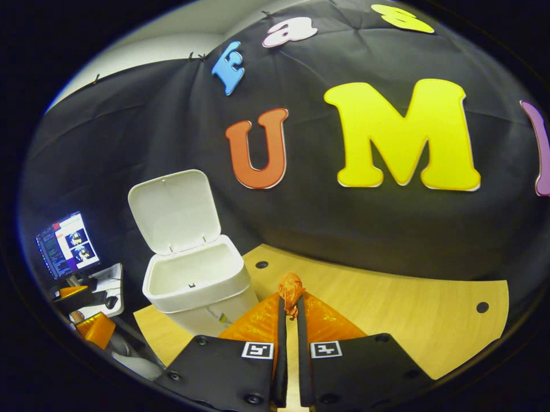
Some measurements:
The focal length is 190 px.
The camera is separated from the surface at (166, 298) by 8.6 inches.
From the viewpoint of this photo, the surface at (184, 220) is 15.5 inches away.
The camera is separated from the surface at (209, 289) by 9.7 inches.
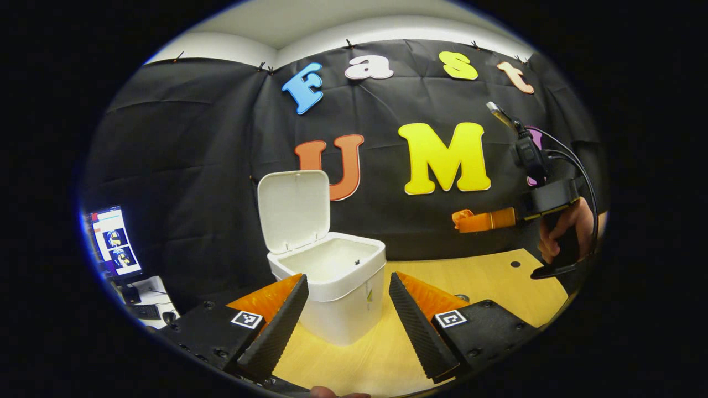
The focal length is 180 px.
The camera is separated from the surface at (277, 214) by 13.7 inches.
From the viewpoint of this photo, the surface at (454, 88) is 19.8 inches away.
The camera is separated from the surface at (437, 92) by 21.0 inches.
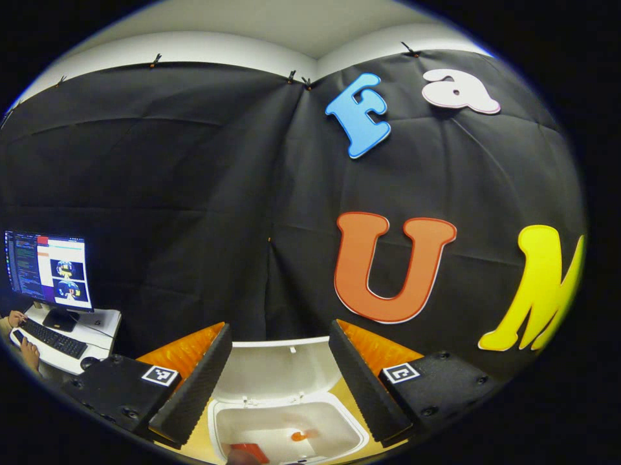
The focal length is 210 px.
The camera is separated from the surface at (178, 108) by 20.0 inches.
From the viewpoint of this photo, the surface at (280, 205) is 29.6 inches away.
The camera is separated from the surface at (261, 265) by 29.2 inches.
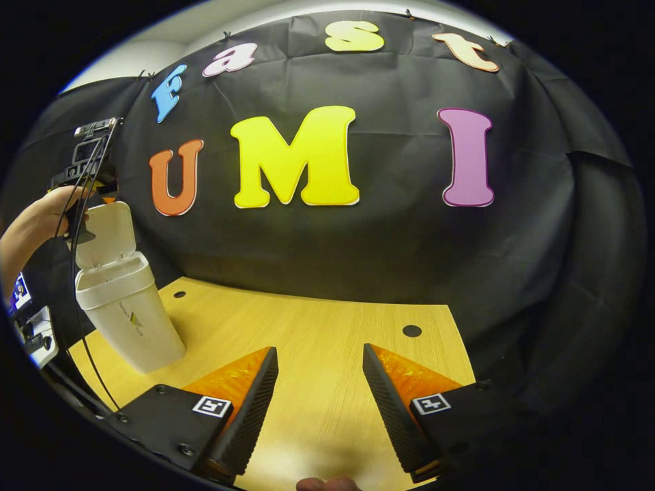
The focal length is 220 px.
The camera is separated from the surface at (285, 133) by 19.7 inches.
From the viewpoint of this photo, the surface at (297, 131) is 19.3 inches away.
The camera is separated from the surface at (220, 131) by 20.9 inches.
